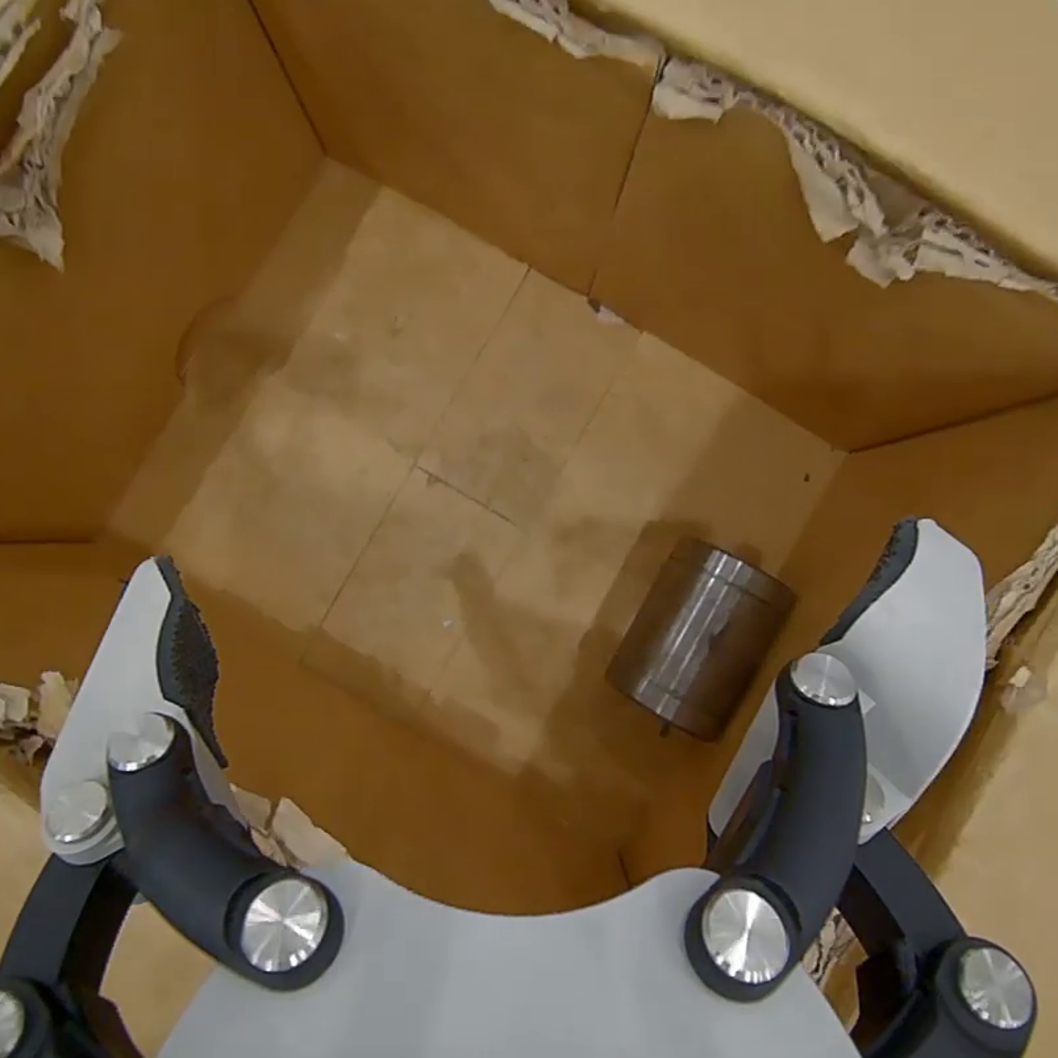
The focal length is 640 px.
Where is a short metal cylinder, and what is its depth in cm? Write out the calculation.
Location: (711, 617)
Endpoints: (657, 715), (741, 560)
Apparent span = sqrt((741 - 657)**2 + (715 - 560)**2) = 176 px
Actual span ~ 7.0 cm
Distance = focal length * actual span / apparent span = 640 * 7.0 / 176 = 25.5 cm
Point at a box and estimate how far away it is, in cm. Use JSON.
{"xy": [390, 226], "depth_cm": 30.3}
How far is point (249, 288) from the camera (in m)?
0.30
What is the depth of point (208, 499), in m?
0.30
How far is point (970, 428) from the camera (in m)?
0.21
